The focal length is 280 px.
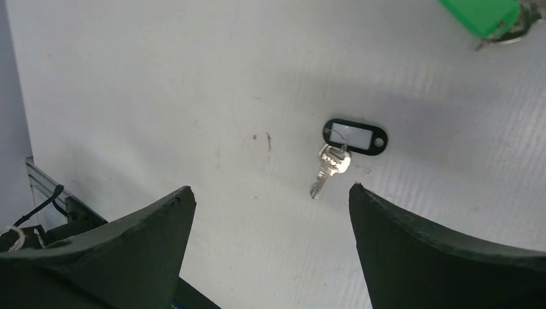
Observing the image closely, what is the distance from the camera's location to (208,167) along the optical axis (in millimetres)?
303

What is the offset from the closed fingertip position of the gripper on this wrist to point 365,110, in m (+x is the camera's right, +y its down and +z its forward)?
(0.068, -0.052, 0.052)

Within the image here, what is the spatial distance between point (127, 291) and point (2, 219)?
81.7 cm

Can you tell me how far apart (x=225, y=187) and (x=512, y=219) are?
236mm

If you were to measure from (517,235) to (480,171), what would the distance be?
44mm

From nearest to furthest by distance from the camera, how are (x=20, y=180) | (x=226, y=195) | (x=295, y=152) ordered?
(x=295, y=152)
(x=226, y=195)
(x=20, y=180)

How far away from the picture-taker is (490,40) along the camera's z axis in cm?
15.5

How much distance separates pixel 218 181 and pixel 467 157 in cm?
22.2

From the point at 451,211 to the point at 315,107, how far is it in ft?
0.396

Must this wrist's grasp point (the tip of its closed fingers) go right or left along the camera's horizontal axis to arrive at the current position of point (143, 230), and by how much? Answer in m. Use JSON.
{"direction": "left", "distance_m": 0.041}

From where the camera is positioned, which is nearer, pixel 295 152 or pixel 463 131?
pixel 463 131

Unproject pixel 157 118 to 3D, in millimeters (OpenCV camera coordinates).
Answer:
(-140, -46, 334)

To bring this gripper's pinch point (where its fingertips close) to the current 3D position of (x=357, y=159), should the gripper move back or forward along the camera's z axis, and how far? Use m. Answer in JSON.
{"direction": "forward", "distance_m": 0.064}

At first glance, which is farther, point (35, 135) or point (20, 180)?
point (20, 180)

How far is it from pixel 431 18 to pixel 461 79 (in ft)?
0.138

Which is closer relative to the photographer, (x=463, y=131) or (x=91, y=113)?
(x=463, y=131)

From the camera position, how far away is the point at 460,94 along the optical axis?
6.65 inches

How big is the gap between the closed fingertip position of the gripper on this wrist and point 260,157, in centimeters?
11.4

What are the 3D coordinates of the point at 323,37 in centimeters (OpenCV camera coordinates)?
(3.7, -8.9, 20.6)

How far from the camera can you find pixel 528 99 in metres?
0.153

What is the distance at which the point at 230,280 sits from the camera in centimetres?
32.9

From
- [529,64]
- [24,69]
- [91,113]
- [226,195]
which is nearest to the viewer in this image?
[529,64]

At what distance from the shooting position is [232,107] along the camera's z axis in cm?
26.7

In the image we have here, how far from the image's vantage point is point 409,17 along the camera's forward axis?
17.5cm

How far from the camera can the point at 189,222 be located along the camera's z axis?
0.140 metres

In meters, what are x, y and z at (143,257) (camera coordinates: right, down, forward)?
(-0.042, 0.033, 0.090)

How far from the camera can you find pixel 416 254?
0.078 m
